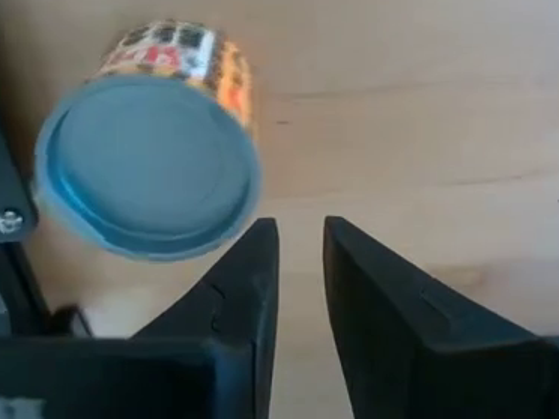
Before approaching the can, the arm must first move 4 cm to the left and 1 cm up.
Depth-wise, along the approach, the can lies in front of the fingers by 4 cm.
